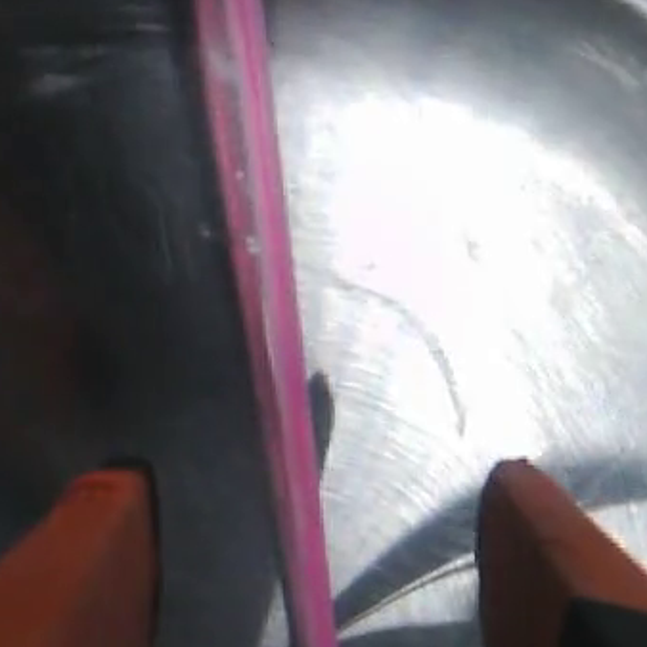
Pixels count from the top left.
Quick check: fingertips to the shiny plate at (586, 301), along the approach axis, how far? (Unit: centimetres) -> 3.6 centimetres
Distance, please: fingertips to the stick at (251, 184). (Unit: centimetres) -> 4.7 centimetres
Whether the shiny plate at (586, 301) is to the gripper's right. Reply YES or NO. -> YES
